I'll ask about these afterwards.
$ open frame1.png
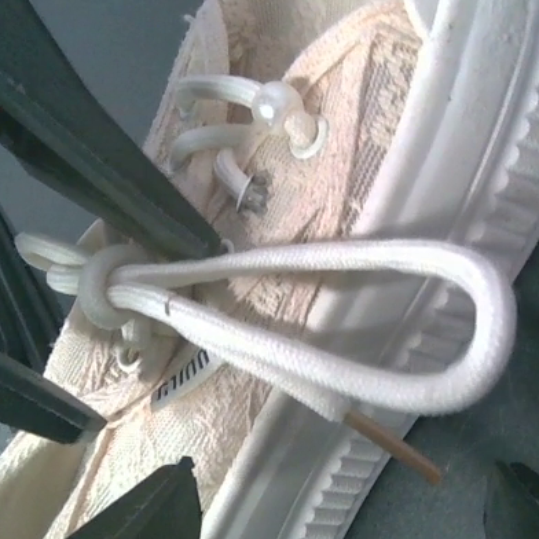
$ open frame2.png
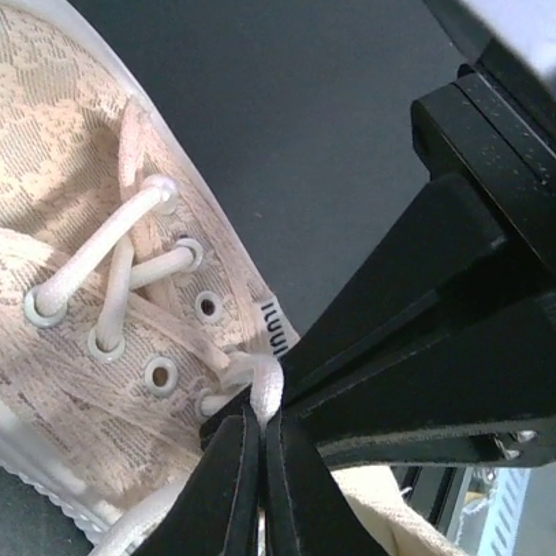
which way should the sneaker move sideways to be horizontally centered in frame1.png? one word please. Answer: Left.
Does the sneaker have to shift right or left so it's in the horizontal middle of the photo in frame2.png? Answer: Right.
